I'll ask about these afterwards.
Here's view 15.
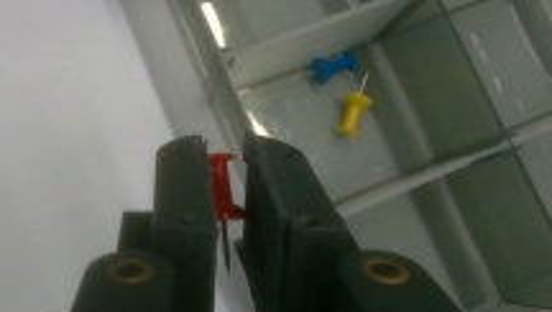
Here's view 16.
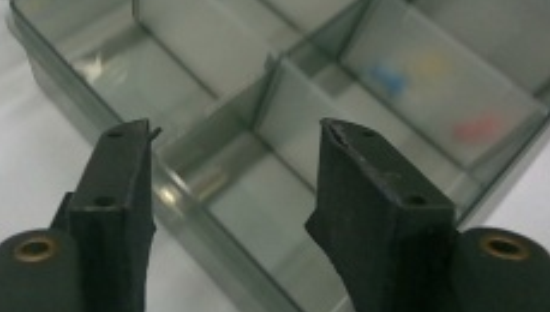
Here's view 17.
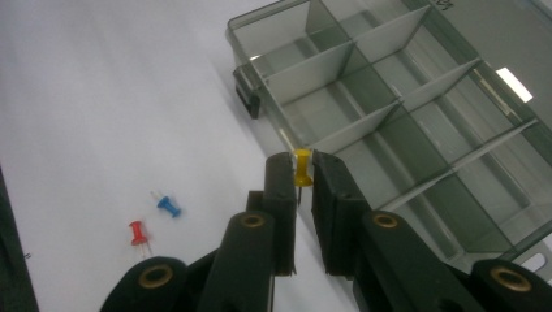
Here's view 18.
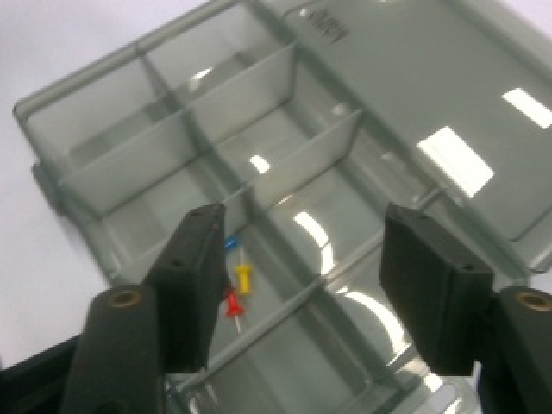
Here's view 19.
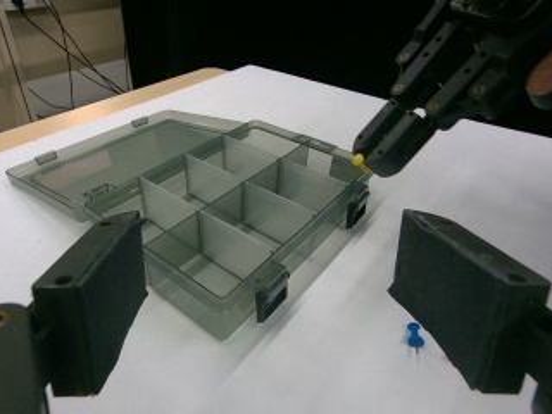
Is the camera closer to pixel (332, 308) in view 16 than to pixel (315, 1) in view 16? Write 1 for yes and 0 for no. 1
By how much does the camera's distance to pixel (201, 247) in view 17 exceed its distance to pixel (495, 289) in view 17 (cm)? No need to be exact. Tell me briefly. About 12 cm.
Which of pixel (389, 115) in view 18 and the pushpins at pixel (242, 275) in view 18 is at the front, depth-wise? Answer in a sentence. It looks like the pushpins at pixel (242, 275) in view 18 is nearer.
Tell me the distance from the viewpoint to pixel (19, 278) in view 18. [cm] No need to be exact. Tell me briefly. Close to 18 cm.
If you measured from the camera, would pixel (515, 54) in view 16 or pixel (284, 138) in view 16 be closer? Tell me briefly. Pixel (284, 138) in view 16, it seems.
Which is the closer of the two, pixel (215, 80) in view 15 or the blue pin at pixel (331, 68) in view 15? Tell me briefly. Pretty sure it's pixel (215, 80) in view 15.
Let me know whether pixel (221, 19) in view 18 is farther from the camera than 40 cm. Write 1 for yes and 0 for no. 0
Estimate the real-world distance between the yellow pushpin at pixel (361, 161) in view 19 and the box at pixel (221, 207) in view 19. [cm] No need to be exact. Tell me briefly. That's roughly 10 cm.
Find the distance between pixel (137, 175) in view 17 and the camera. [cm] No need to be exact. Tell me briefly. Roughly 19 cm from the viewpoint.
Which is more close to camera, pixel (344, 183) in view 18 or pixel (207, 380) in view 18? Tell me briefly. Pixel (207, 380) in view 18, by the look of it.
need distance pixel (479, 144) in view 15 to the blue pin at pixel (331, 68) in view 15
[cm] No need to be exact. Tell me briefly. About 5 cm.
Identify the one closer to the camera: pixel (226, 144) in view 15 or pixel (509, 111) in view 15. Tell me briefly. Pixel (226, 144) in view 15 is nearer.
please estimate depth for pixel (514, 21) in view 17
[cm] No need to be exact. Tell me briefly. Estimated at 24 cm.
